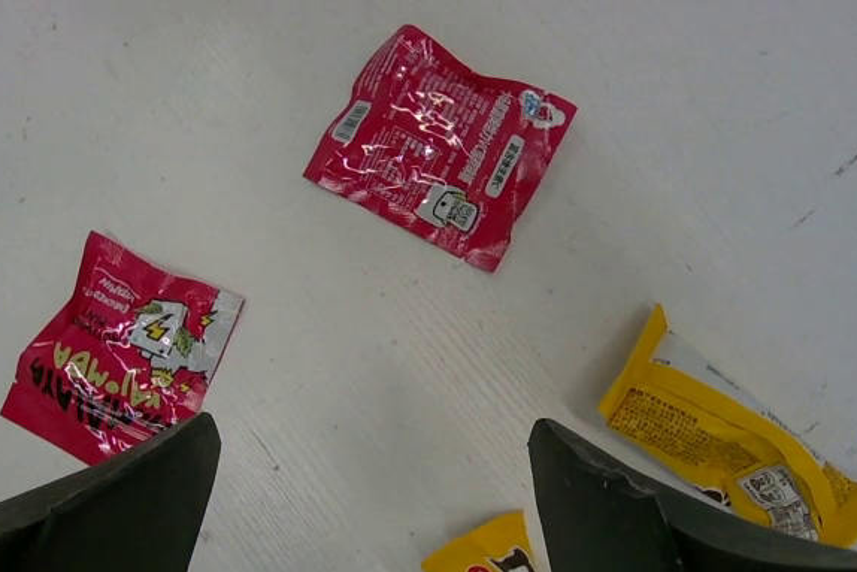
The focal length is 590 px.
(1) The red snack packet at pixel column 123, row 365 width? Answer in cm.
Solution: around 8.2 cm
